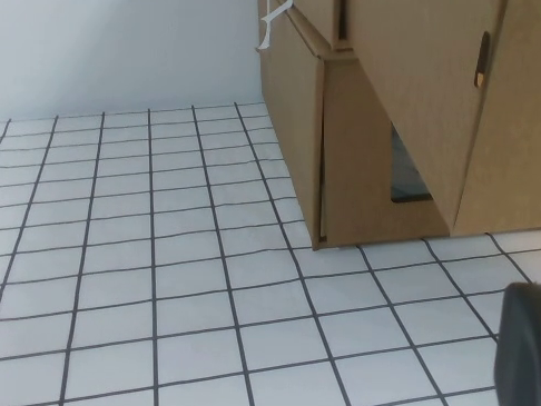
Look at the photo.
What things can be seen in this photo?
Brown cardboard boxes, a white surface with a dark grid, a pale wall, a white strip and part of a dark object at the edge.
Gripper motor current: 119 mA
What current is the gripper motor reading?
119 mA
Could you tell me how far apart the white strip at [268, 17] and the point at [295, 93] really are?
About 11.7 centimetres
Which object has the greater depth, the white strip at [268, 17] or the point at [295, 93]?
The white strip
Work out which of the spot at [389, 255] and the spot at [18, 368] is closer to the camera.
The spot at [18, 368]
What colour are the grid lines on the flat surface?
Dark grey or black
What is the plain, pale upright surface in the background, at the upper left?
Wall
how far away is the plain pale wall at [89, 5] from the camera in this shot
About 62.3 centimetres
